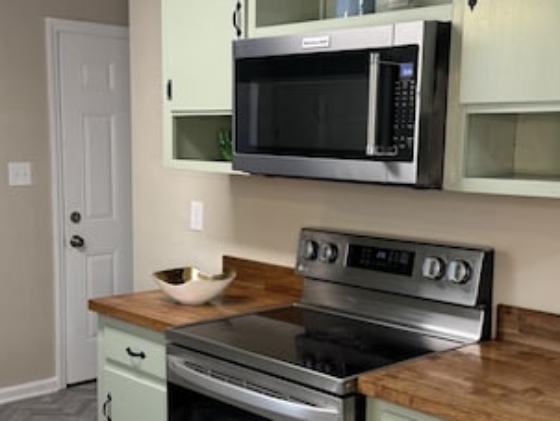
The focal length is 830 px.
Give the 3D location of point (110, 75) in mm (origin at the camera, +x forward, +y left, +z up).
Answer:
(4701, 950, 757)

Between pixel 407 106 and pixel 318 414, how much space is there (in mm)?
779

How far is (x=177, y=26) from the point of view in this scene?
2.88 m

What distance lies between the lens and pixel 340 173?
224cm

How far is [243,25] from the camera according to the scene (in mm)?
2630

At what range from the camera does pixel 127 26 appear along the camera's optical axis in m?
4.77

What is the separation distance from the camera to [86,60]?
15.1 ft

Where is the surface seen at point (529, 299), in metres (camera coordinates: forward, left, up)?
(2.22, -0.67, -0.24)

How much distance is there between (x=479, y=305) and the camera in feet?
7.45

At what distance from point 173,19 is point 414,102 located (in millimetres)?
1173

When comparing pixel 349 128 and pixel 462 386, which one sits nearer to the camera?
pixel 462 386

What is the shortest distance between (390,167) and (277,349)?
564 mm

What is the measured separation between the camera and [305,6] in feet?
9.06

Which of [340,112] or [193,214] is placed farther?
[193,214]

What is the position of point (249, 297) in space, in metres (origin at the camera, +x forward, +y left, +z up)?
(2.93, 0.11, -0.31)

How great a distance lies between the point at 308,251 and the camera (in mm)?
2724

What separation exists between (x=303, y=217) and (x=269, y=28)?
662 mm

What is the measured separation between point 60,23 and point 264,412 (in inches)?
119

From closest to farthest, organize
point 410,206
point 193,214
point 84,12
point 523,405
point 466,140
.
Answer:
point 523,405
point 466,140
point 410,206
point 193,214
point 84,12

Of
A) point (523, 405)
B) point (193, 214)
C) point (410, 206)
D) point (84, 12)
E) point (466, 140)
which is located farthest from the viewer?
point (84, 12)

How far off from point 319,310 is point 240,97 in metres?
0.72

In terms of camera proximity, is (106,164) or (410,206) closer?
(410,206)

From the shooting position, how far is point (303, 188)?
9.35 feet
